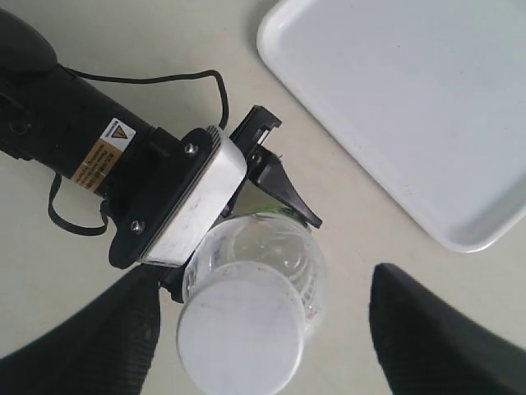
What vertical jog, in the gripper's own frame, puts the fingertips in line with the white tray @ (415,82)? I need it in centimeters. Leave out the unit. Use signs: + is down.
-3.2
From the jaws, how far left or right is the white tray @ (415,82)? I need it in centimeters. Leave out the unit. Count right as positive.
+13.0
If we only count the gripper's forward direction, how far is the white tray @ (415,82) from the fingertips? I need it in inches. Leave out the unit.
9.8
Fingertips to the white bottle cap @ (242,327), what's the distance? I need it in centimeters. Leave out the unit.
1.2
